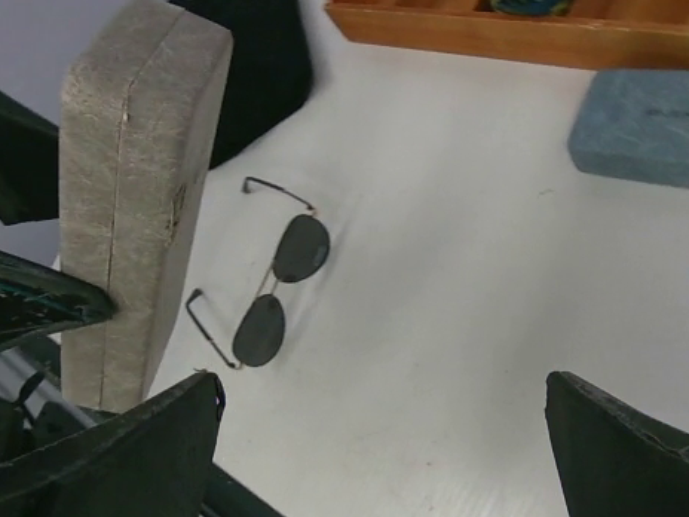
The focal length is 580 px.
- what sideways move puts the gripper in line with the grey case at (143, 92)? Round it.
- Left: 6 centimeters
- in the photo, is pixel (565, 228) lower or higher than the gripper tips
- Higher
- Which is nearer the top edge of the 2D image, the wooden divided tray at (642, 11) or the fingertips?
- The wooden divided tray at (642, 11)
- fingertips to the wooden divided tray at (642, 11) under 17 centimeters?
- No
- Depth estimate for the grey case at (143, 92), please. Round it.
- 15 centimeters
